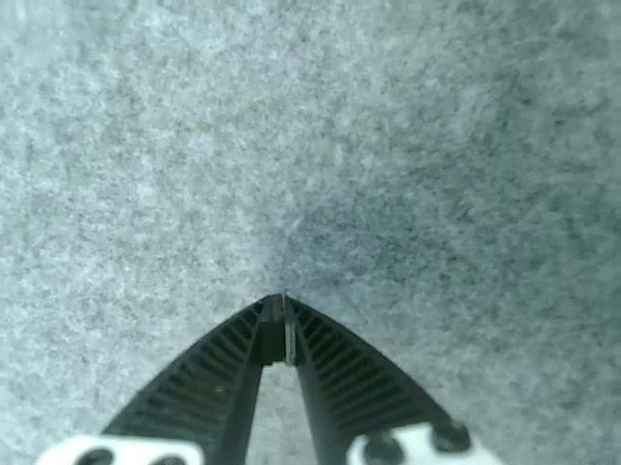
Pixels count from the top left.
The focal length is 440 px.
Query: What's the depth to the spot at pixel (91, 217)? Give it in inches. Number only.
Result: 4.9
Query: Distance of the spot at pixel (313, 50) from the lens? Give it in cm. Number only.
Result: 11.0
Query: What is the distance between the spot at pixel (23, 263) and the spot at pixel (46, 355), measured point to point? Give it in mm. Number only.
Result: 30
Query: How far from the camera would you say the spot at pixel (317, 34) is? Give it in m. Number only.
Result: 0.109
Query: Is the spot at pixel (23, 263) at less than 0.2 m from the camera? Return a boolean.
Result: True
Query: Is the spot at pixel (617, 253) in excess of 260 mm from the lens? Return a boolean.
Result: False
